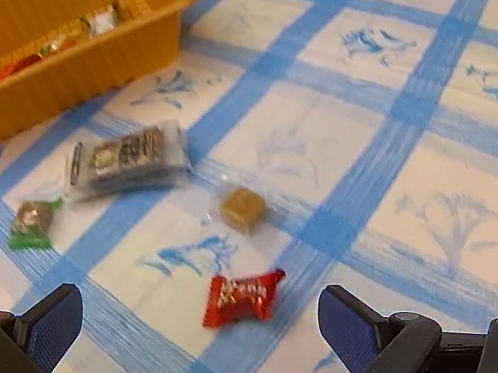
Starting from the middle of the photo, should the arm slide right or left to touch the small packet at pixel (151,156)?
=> left
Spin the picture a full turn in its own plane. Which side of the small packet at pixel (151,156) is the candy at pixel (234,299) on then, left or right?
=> right
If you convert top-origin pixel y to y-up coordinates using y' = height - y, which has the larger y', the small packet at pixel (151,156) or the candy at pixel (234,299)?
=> the small packet
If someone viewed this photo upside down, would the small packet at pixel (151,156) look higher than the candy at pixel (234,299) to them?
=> no
